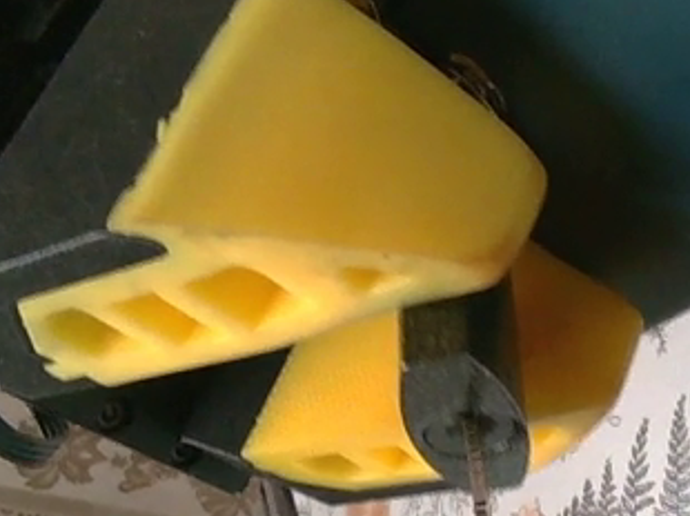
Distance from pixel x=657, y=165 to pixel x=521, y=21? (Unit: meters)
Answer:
0.021 m
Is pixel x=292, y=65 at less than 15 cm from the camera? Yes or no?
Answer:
yes
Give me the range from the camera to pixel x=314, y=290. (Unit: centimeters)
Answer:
9.1 cm
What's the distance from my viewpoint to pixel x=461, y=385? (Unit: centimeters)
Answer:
9.1 cm
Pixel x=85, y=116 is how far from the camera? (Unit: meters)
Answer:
0.104 m
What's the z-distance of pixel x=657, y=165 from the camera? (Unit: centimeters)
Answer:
9.1 cm
